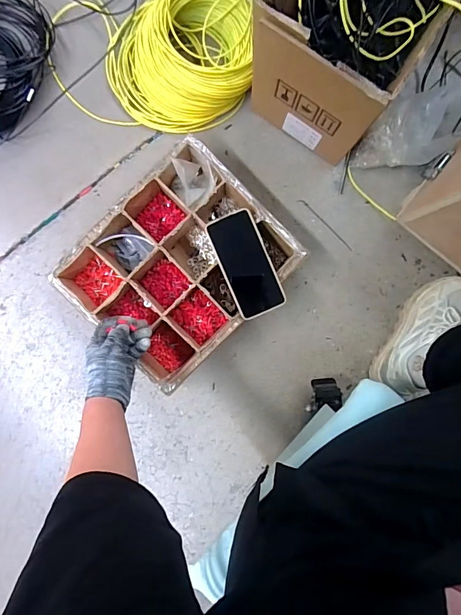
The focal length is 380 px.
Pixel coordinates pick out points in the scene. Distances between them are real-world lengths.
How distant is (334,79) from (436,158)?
268 millimetres

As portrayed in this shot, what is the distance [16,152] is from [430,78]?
2.561ft

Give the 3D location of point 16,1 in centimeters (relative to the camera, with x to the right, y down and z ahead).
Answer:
(-38.2, -54.6, 68.2)

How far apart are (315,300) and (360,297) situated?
83 mm

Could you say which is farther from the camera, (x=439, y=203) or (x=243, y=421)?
(x=243, y=421)

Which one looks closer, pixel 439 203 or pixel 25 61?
pixel 439 203

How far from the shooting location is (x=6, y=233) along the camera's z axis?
707mm

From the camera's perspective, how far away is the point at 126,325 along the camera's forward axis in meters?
0.568

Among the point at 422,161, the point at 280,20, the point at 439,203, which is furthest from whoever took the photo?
the point at 422,161

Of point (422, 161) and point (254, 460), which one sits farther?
point (254, 460)

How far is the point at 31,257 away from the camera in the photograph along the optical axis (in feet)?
2.331

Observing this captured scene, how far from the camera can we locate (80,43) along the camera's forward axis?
2.297ft

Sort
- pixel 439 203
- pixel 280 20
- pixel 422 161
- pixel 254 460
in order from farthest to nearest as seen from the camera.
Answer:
pixel 254 460, pixel 422 161, pixel 439 203, pixel 280 20

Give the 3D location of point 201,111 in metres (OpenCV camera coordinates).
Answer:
(-0.051, -0.345, 0.672)

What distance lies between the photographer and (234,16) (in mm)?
658

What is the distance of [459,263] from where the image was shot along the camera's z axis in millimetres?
667

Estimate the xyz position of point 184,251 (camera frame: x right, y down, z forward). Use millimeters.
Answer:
(-84, -101, 694)

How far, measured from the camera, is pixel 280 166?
2.330ft

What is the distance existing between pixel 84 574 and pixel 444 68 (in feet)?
2.993

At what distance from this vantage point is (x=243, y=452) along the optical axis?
2.376 ft

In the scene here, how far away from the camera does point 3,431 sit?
0.719 meters

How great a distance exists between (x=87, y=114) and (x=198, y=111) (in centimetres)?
20.3

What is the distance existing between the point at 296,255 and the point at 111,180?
373 mm
